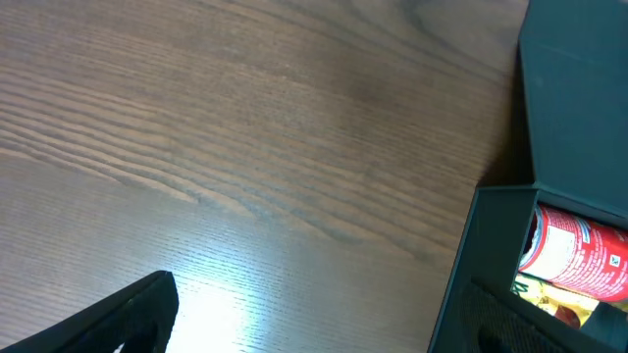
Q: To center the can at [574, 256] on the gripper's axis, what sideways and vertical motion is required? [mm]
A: Move 208 mm to the right and 97 mm down.
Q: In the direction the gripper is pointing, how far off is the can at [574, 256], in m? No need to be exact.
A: Approx. 0.13 m.
